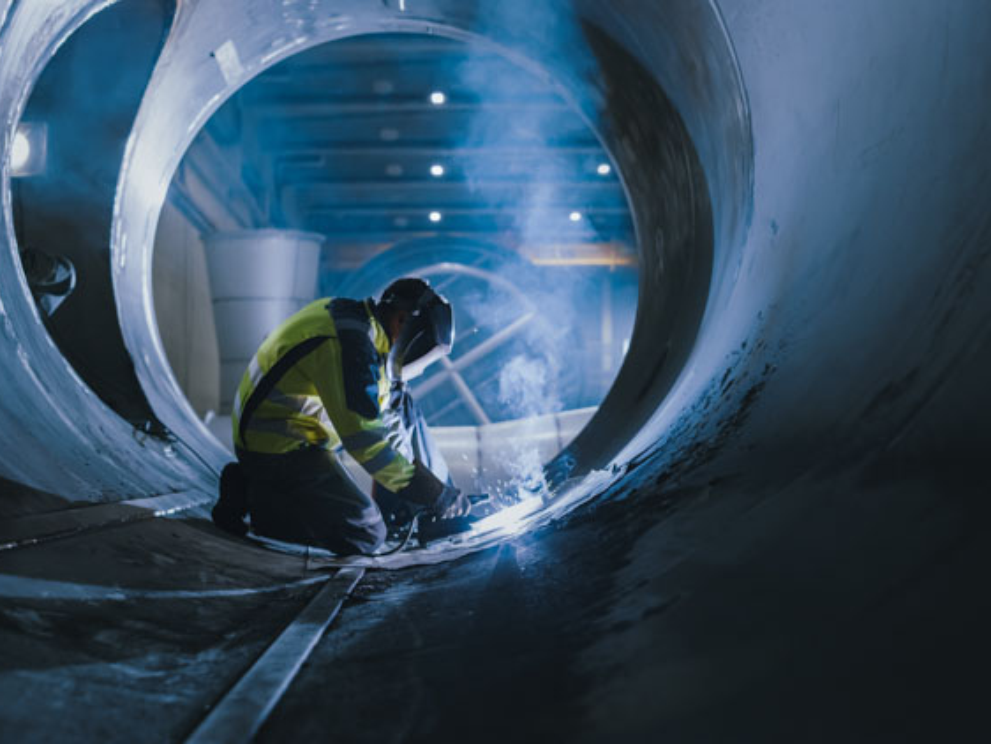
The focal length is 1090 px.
depth of the welder seen at 339,411	380 cm.
direct distance the dark work trousers seen at 330,489–the welder seen at 339,411	31 cm.
the welding helmet seen at 417,327 camera depth	410 cm.
the dark work trousers seen at 330,489 distance from viewpoint	392 cm.
sensor-to-point at 113,235 distance	417 cm.
